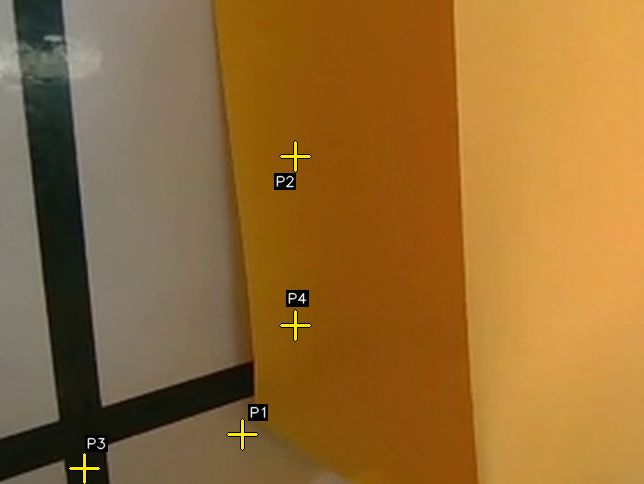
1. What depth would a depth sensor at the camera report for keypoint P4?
approximately 3.7 inches
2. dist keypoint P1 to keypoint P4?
approximately 0.6 inches
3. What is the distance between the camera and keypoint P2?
approximately 3.4 inches
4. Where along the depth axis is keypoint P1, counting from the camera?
approximately 4.0 inches
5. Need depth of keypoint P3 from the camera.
approximately 3.5 inches
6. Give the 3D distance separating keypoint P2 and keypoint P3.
approximately 1.4 inches
